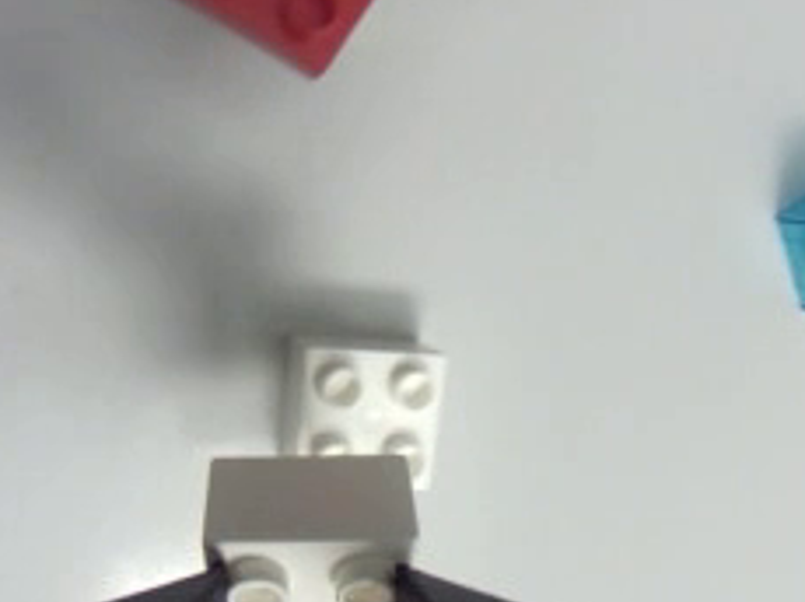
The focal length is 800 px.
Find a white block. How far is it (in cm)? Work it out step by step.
Location: (365, 386)
Opposite edges: (286, 399), (439, 419)
Size in pixels = √((439 − 286)² + (419 − 399)²) = 154 px
Physical size ≈ 3.4 cm
Depth = focal length × physical size / size in pixels = 800 × 3.4 / 154 = 17.7 cm
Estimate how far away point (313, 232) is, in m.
0.180
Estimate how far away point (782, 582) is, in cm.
24.0
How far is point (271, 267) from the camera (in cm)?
18.0
